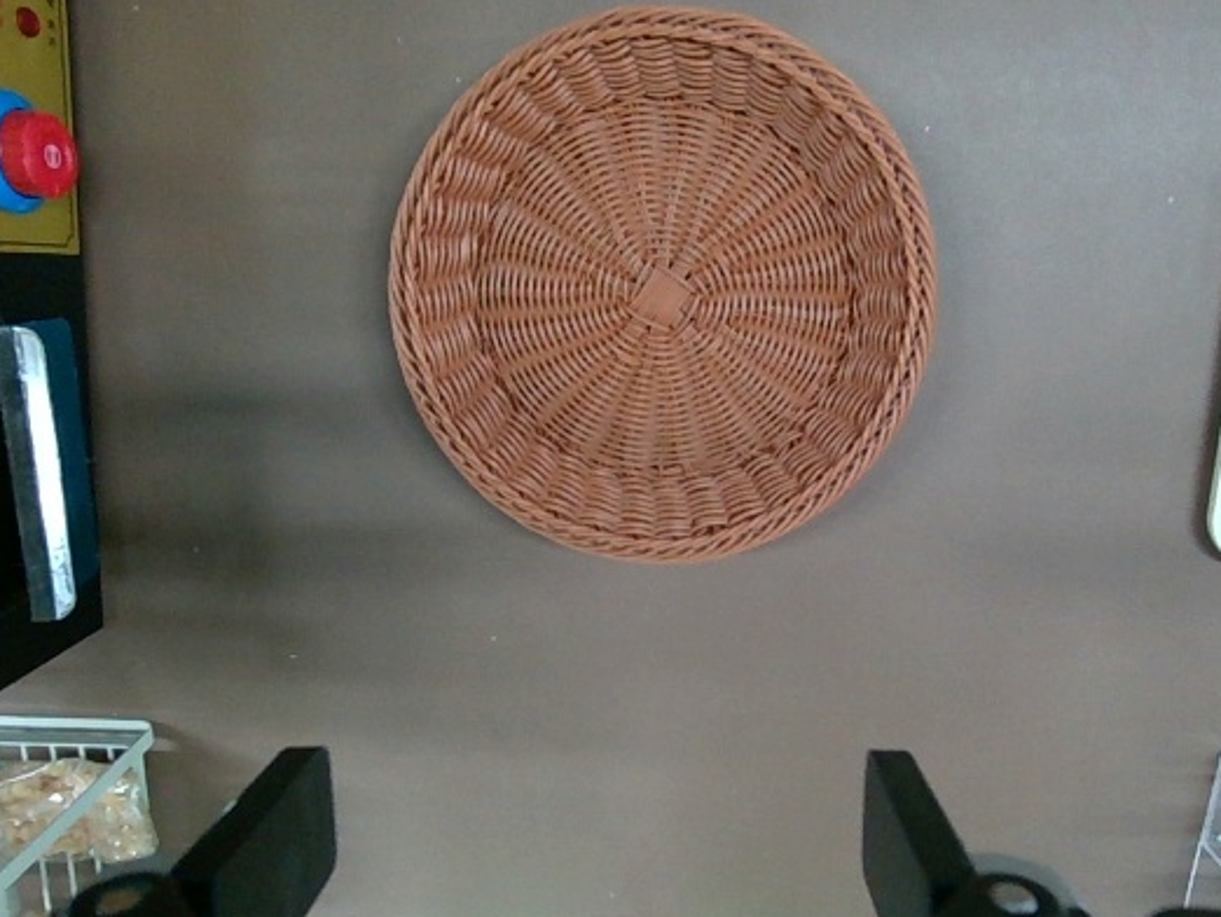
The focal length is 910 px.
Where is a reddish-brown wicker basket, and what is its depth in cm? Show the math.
Pixel: (663, 251)
Endpoints: (663, 8), (663, 560)
Apparent span = 560 − 8 = 552 px
Real span ≈ 29.1 cm
Distance from the camera = focal length × real span ÷ apparent span = 910 × 29.1 ÷ 552 = 48.0 cm
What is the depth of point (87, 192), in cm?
52.7
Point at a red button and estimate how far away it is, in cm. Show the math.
Pixel: (36, 146)
Endpoints: (37, 111), (37, 195)
Apparent span = 195 − 111 = 84 px
Real span ≈ 4.1 cm
Distance from the camera = focal length × real span ÷ apparent span = 910 × 4.1 ÷ 84 = 44.4 cm
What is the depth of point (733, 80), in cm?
47.7
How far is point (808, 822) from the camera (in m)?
0.631
